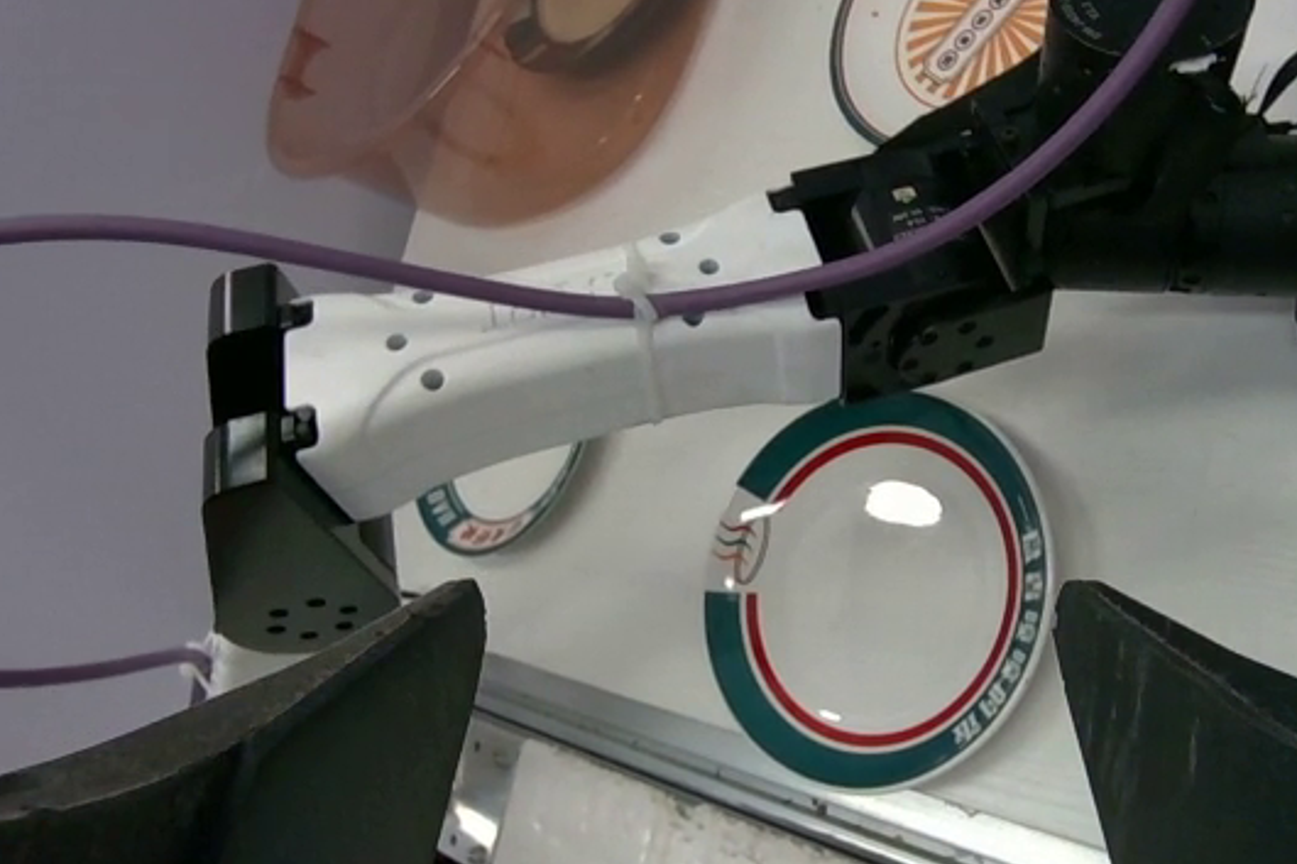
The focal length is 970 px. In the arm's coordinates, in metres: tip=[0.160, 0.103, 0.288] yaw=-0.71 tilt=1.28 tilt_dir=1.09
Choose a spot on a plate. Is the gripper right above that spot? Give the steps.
Plate: at (877, 571)
Where the gripper would land: (1230, 725)
Error right in the image ≈ -0.154 m
Error up in the image ≈ 0.086 m
Image right, in the arm's axes = (cos(yaw), sin(yaw)) = (cos(-0.71), sin(-0.71)) = (0.758, -0.652)
Image up, in the arm's axes = (-sin(yaw), cos(yaw)) = (0.652, 0.758)
Move = error right × image right + error up × image up = -0.154 × (0.758, -0.652) + 0.086 × (0.652, 0.758) = (-0.061, 0.166) m
Goal = tip + move = (0.160, 0.103) + (-0.061, 0.166) = (0.099, 0.269) m
Distance to move = √((-0.061)² + 0.166²) = 0.177 m
Lined up (within 0.02 m)? 0.177 ≥ 0.02, so no
